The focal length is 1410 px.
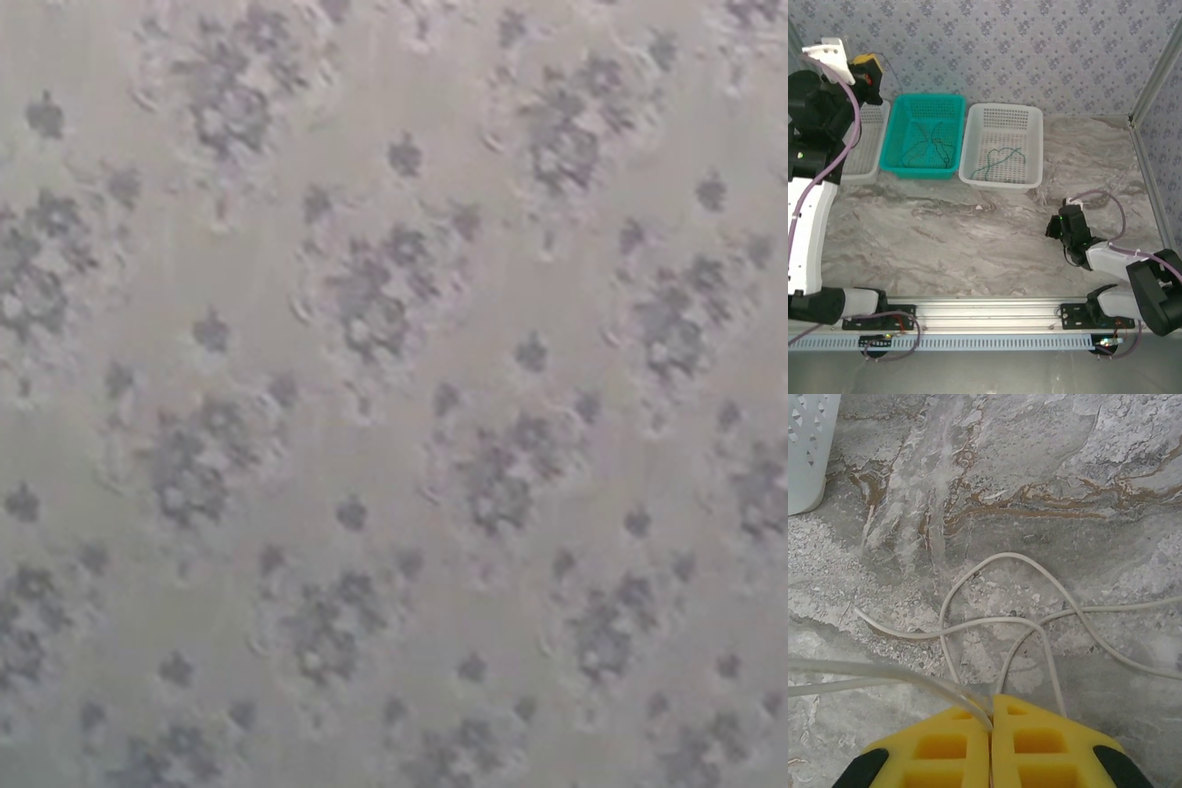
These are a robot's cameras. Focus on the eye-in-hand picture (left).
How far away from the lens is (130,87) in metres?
0.443

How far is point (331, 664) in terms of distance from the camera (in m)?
0.532

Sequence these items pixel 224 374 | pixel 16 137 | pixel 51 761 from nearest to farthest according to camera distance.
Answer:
pixel 16 137, pixel 224 374, pixel 51 761

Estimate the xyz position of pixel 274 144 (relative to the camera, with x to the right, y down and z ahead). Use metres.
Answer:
(-0.039, -0.080, 0.461)

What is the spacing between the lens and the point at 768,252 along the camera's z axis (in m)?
0.523

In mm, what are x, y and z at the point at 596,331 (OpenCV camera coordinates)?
(74, -22, 514)

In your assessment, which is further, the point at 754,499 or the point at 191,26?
the point at 754,499

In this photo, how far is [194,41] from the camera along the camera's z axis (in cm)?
44.3

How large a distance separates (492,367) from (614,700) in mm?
161

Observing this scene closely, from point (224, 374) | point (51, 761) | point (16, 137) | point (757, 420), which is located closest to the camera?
point (16, 137)

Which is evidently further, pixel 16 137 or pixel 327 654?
pixel 327 654

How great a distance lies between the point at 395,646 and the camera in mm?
536

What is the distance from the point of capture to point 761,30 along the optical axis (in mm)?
493

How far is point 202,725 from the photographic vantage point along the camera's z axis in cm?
52.5

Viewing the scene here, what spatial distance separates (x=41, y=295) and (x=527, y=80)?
17.6cm

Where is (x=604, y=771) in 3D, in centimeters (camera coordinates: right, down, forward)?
(8.9, 16.0, 58.5)

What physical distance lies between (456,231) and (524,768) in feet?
0.752

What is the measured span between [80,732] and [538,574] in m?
0.182

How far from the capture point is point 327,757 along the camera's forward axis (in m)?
0.545

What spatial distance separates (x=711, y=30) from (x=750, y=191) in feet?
0.199

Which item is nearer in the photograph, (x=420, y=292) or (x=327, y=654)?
(x=420, y=292)

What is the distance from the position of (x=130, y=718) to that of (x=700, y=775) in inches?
9.83

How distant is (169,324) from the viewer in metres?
0.472
